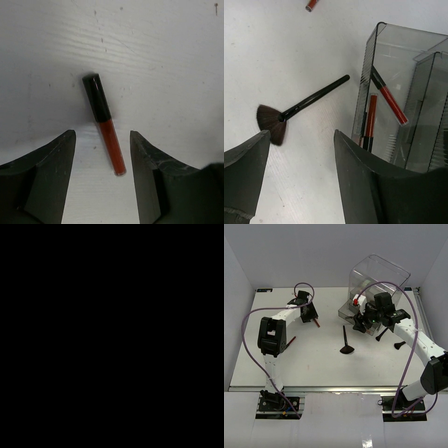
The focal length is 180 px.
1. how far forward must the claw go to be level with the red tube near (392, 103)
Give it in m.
0.11 m
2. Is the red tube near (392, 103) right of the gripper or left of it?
right
